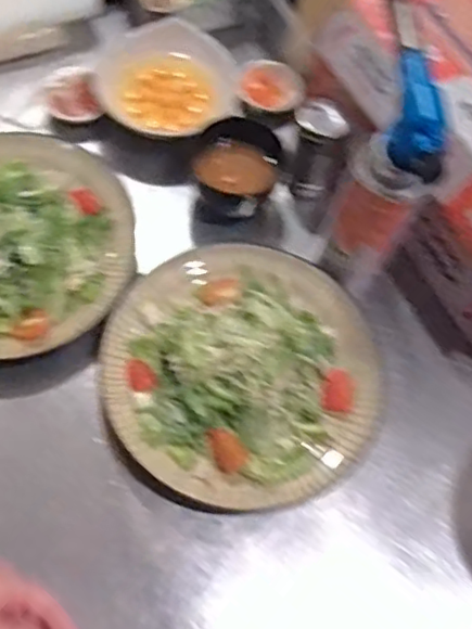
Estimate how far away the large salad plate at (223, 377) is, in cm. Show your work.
Edges: (98, 377), (382, 377)
Real size ≈ 24.9 cm
Size in the image = 382 - 98 = 284 px
Focal length ≈ 660 px
Depth = focal length × real size / size in the image = 660 × 24.9 / 284 = 57.9 cm
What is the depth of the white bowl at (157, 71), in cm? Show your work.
Edges: (93, 77), (237, 77)
Real size ≈ 15.9 cm
Size in the image = 237 - 93 = 144 px
Depth = focal length × real size / size in the image = 660 × 15.9 / 144 = 72.9 cm
